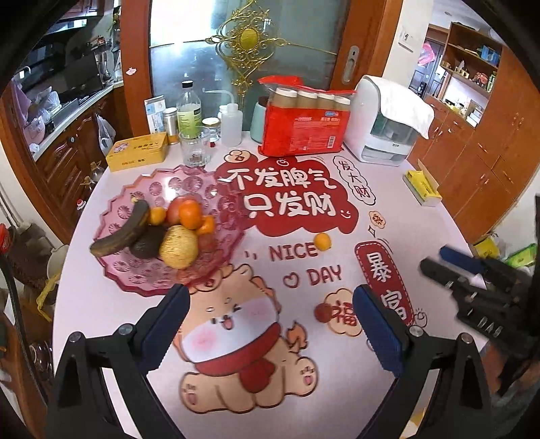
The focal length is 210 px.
Give me the range from the camera to pixel x=411, y=269. Give it in cm.
Answer:
39.3 cm.
Need depth of pixel x=292, y=232 from the camera. Give it in cm.
Answer:
41.4 cm.
Give me the depth of pixel x=308, y=361. Give it in cm.
Answer:
26.6 cm.
